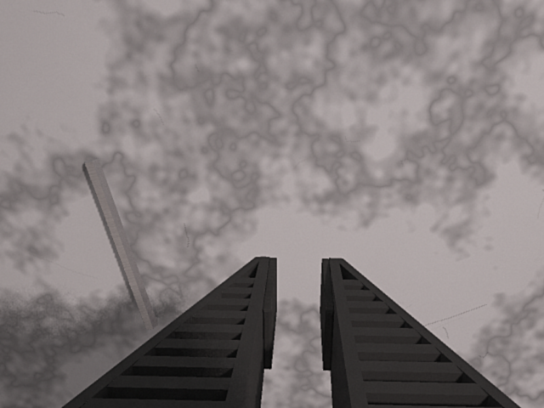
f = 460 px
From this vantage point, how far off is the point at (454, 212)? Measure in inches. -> 7.3 in.
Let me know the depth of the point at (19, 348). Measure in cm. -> 22.0 cm.
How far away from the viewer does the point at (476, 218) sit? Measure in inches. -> 7.3 in.
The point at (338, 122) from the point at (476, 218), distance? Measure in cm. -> 6.9 cm.
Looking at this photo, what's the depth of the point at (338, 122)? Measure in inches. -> 6.9 in.
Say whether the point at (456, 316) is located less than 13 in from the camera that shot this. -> Yes.
